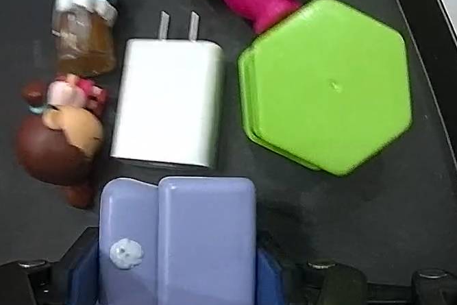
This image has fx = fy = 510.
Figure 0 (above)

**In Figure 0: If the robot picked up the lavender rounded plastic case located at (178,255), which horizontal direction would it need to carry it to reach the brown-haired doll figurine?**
left

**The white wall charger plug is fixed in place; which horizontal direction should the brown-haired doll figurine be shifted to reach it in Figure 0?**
right

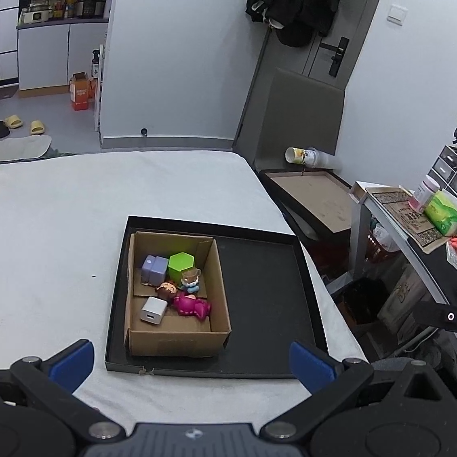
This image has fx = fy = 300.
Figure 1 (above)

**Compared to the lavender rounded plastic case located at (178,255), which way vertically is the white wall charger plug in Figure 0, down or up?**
up

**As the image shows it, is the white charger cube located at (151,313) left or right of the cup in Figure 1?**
left

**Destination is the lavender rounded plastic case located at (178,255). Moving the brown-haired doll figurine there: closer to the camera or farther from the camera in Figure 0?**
closer

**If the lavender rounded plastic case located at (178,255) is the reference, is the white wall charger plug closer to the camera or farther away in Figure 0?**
farther

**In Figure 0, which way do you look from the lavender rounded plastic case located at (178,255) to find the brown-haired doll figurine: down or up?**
up

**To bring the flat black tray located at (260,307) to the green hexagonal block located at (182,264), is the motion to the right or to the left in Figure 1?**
left

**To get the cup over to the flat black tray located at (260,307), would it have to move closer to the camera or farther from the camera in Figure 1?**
closer

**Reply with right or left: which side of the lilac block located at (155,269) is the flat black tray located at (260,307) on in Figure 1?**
right

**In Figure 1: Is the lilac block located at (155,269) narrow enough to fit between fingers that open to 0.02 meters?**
no

